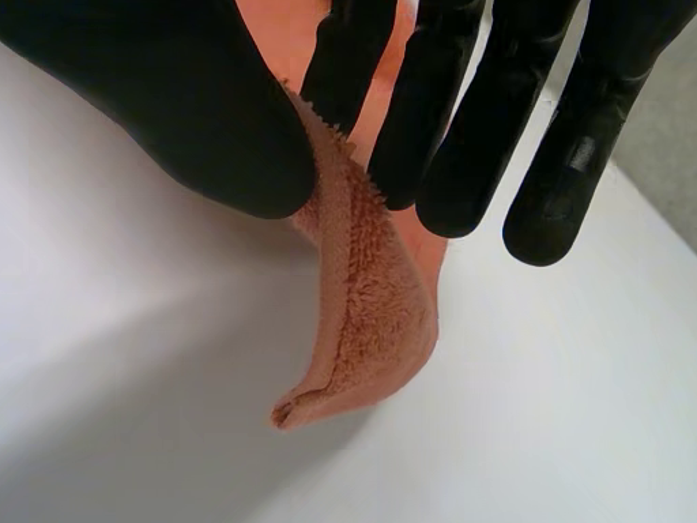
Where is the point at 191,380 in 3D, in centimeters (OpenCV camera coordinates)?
(-6.3, 4.8, 22.0)

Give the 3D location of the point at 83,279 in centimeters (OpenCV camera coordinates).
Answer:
(-10.7, 0.7, 22.2)

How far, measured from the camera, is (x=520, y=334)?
353 millimetres

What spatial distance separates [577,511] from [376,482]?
0.132 metres

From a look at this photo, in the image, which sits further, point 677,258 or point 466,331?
point 677,258

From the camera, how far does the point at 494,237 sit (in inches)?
15.99

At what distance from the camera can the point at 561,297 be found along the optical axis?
0.405 meters

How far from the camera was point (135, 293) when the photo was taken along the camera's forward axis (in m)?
0.228

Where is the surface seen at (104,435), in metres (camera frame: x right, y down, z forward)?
(-0.088, 0.062, 0.197)

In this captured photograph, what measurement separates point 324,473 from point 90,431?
0.094 m

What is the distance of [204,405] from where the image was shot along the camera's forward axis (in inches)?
8.60

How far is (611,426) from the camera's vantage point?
0.348 metres

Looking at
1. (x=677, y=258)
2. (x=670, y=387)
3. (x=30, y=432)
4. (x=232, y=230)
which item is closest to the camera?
(x=30, y=432)

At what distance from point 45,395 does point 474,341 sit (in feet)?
0.741

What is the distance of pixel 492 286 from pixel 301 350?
0.559 ft

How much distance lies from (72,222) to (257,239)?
8.0 cm

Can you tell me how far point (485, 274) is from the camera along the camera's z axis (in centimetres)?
37.0

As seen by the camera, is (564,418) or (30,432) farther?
(564,418)

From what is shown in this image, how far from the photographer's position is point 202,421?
21.5 cm

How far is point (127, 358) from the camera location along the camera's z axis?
0.214 metres

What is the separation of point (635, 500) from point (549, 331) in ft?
0.375

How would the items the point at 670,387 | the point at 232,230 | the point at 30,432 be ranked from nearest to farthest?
the point at 30,432 → the point at 232,230 → the point at 670,387

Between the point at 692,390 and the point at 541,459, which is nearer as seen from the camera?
the point at 541,459
